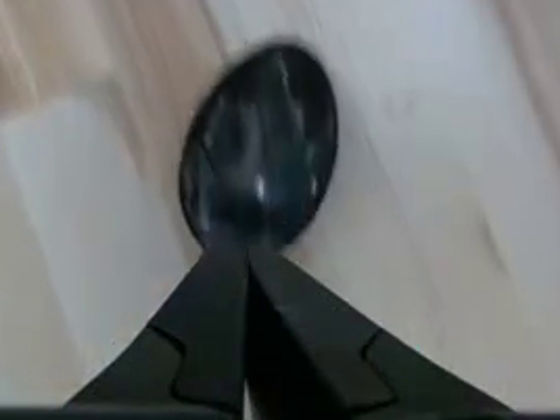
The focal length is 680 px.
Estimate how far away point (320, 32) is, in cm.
20.6
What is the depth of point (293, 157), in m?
0.19
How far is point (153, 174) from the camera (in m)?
0.21
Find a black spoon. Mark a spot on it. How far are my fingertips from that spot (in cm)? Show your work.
Where the fingertips would meet: at (247, 270), depth ≈ 10.9 cm
Black spoon: at (262, 138), depth ≈ 19.4 cm
Forward = object depth - fingertip depth = 19.4 - 10.9 = 8.5 cm
Right of the fingertips ≈ 1.3 cm
Down from the fingertips ≈ -2.3 cm
Distance = sqrt(forward^2 + right^2 + down^2) = sqrt(8.5^2 + 1.3^2 + (-2.3)^2) = 8.9 cm
